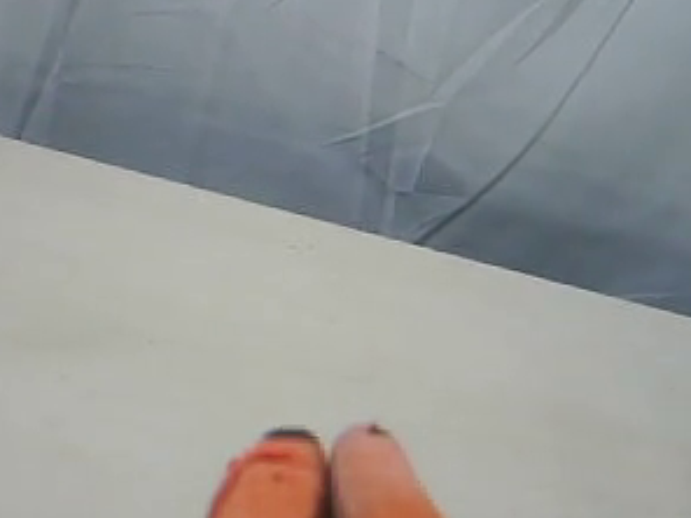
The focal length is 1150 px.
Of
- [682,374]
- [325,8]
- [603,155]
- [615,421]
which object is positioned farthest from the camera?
[603,155]

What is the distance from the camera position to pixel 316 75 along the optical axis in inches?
29.39

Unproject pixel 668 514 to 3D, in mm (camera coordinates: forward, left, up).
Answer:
(534, -146, -115)

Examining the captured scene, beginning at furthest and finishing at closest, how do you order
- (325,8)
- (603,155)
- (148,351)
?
(603,155)
(325,8)
(148,351)

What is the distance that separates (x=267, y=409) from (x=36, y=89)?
330 mm

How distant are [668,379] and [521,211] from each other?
183 millimetres

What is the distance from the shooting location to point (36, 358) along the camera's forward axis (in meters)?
0.487

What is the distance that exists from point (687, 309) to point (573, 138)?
16.3cm

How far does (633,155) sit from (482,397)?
0.282 m

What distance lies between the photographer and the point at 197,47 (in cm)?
73.1

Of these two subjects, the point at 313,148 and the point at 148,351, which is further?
the point at 313,148

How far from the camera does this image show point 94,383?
48.3 centimetres

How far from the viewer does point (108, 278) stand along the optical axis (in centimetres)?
56.2

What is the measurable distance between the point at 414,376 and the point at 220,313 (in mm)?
101

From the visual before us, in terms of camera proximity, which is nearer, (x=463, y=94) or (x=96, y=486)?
(x=96, y=486)

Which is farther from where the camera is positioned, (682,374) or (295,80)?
(295,80)

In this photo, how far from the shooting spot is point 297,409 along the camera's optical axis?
0.514 m

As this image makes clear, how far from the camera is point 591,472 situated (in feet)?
1.789

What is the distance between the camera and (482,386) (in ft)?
1.918

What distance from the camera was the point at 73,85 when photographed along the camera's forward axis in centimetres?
73.4

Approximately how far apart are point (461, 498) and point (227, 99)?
352mm

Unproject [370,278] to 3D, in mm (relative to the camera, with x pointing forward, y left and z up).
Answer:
(653, -14, -11)

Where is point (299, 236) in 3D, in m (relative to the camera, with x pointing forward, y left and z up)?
(0.674, 0.027, 0.013)
